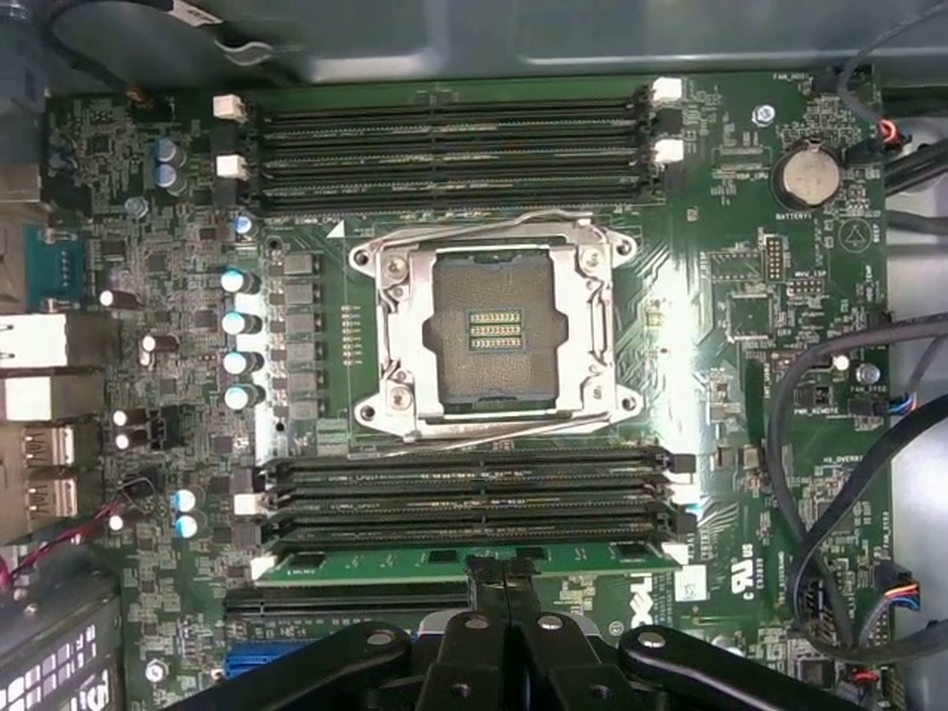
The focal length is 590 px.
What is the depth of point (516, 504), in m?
0.21
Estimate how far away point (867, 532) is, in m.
0.21
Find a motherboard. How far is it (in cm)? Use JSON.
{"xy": [446, 322], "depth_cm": 20.8}
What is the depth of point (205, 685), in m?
0.21
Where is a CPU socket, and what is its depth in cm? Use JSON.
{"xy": [495, 314], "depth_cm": 20.9}
